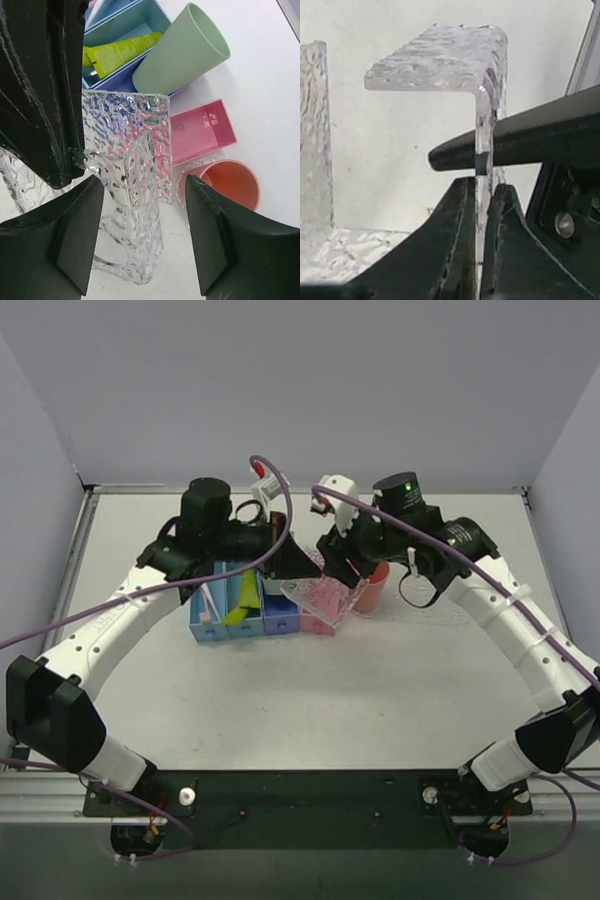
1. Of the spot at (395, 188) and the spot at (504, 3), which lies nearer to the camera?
The closer one is the spot at (395, 188).
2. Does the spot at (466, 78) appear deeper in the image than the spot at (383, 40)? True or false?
False
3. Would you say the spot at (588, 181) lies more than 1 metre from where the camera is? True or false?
False
